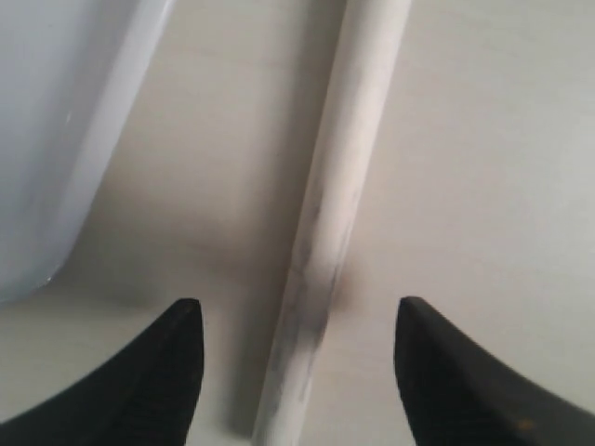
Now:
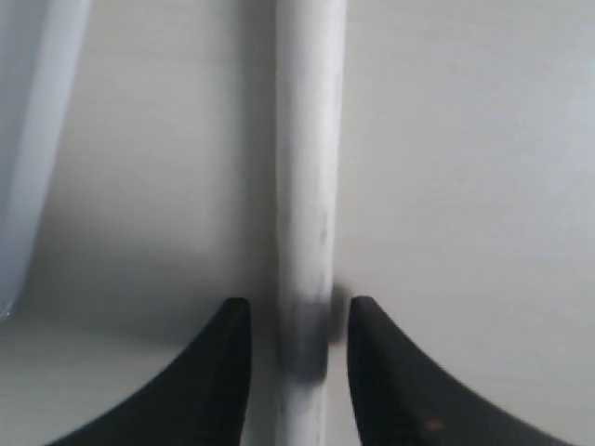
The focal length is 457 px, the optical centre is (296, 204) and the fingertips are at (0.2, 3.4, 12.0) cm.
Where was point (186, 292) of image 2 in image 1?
[208, 270]
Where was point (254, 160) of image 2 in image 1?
[289, 158]
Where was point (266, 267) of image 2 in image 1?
[280, 256]
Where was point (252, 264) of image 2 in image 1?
[270, 251]
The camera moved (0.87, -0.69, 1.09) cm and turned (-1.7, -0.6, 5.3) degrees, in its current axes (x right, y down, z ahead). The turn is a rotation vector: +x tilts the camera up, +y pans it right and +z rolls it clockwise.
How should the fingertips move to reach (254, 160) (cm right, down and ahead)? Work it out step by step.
Same point in image 1: (289, 158)
Lens distortion: small
Corrected for the turn = (289, 158) rotated by (1.7, 0.6, -5.3) degrees = (289, 145)
Disparity in x = 289 - 254 = 35 px
Pixels from centre = 289 - 296 = -7 px
Depth = (focal length * move right - pixels from centre * move ahead) / disparity = (457 * 0.87 - (-7) * 1.09) / 35 = (397.59 - (-7.63)) / 35 = 405.22 / 35 = 11.6 cm
Right of the camera = (x - centre x) * depth / focal length = (254 - 296) * 11.6 / 457 = -1.1 cm
Down from the camera = (y - centre y) * depth / focal length = (160 - 204) * 11.6 / 457 = -1.1 cm
Offset = (right, down, depth) - fingertips = (-1.1, -1.1, 11.6) - (0.2, 3.4, 12.0) = (-1.3, -4.5, -0.4) cm
Between the fingers? no
